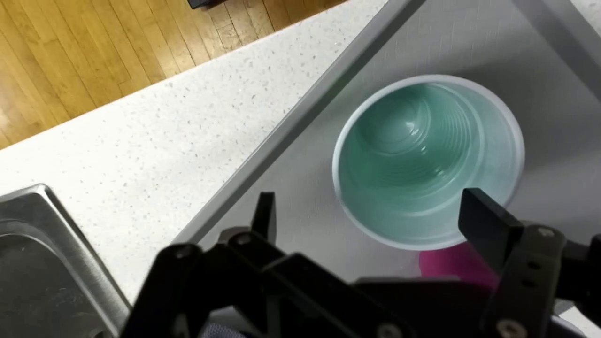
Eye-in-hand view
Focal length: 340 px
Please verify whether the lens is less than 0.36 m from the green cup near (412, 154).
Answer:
yes
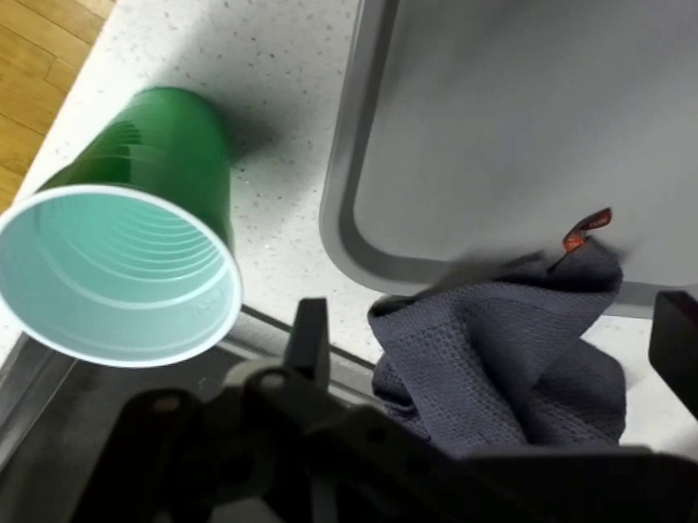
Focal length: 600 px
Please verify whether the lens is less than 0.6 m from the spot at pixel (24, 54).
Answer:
no
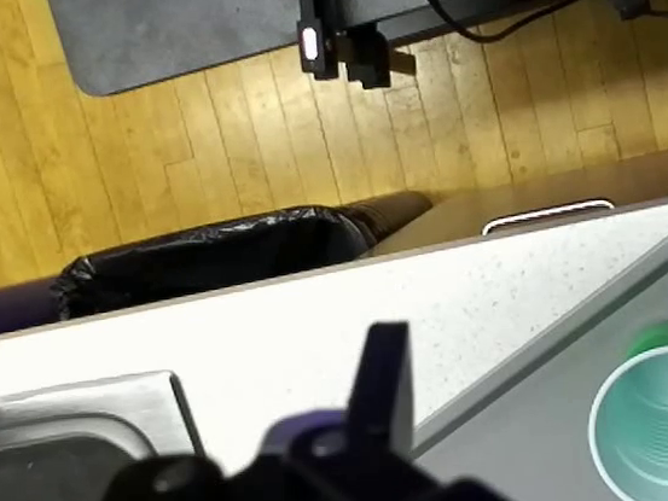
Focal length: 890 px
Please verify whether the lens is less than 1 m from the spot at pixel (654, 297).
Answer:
yes
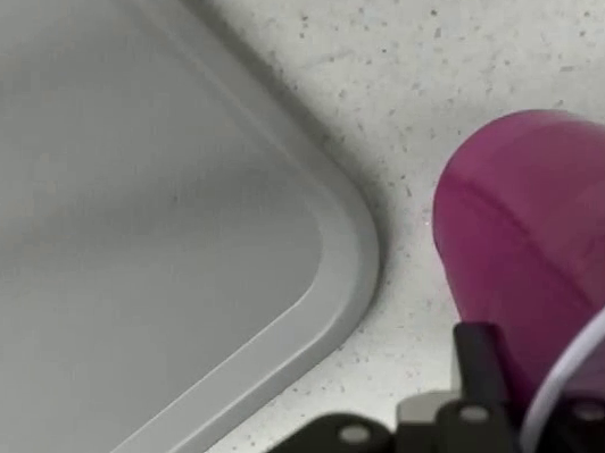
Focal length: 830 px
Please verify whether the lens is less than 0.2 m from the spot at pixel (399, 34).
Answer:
no
